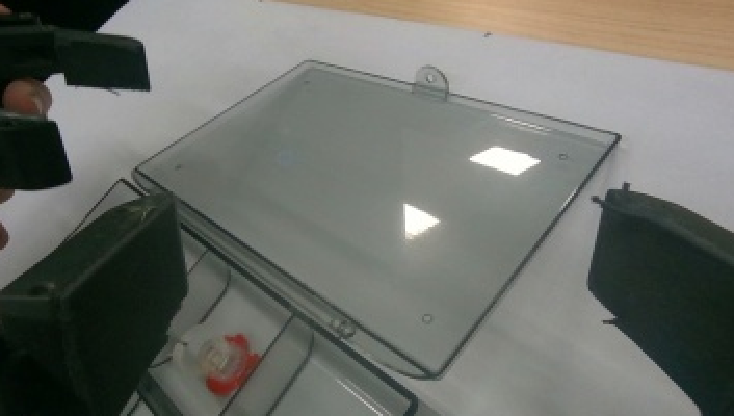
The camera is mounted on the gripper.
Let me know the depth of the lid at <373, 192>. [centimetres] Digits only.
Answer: 21.4
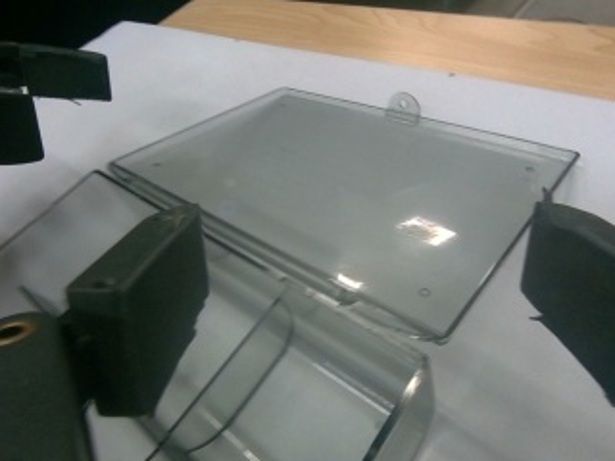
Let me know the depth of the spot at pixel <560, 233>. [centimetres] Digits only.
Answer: 7.5
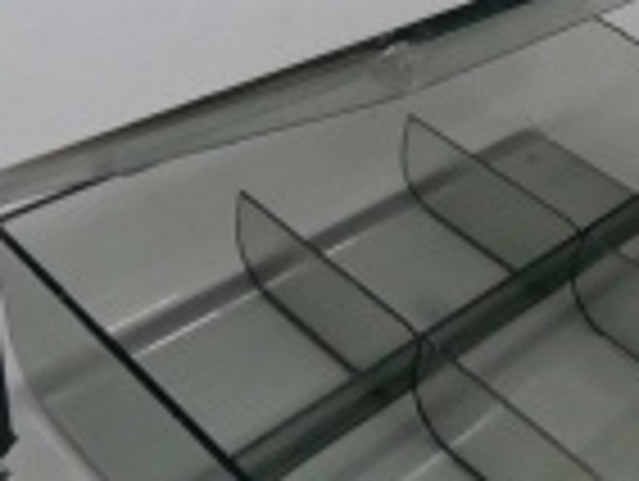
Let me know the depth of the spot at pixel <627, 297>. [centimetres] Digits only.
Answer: 23.5
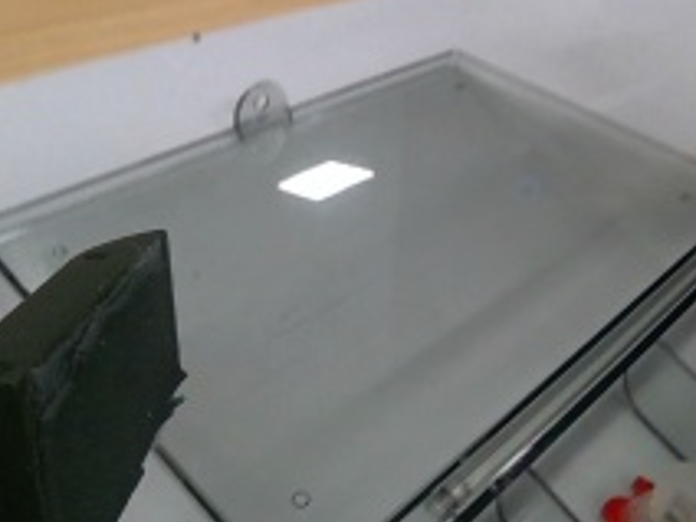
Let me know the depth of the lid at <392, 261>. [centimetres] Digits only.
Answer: 21.0
